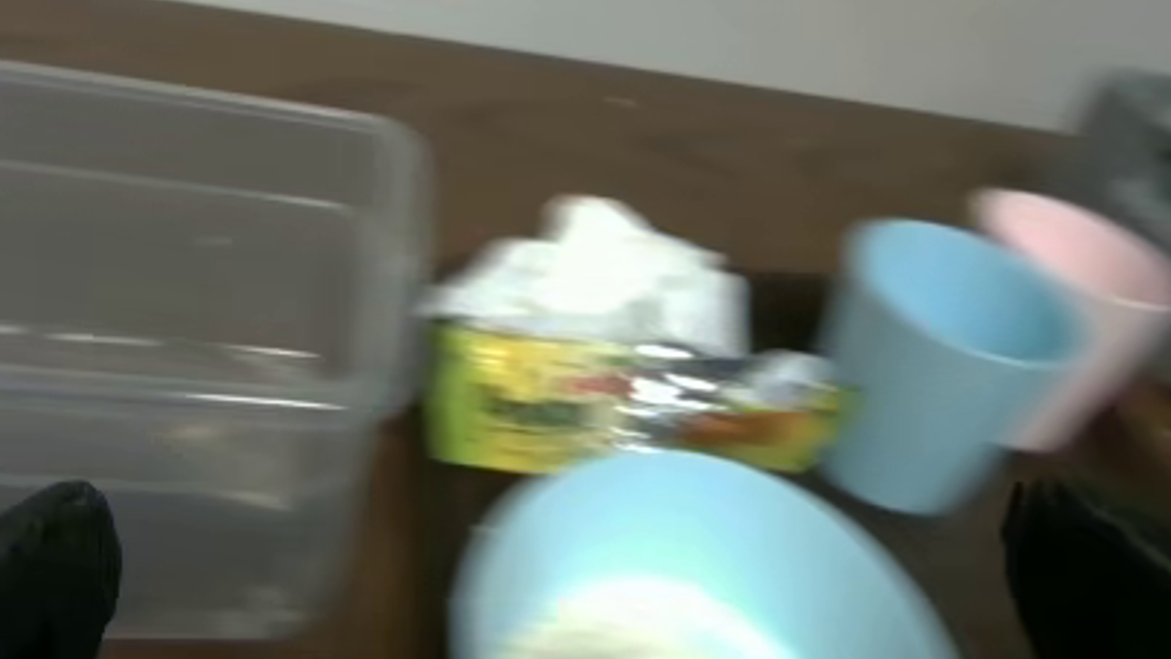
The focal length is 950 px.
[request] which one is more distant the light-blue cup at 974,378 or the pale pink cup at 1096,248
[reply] the pale pink cup
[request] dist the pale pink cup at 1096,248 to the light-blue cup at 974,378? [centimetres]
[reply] about 13.4 centimetres
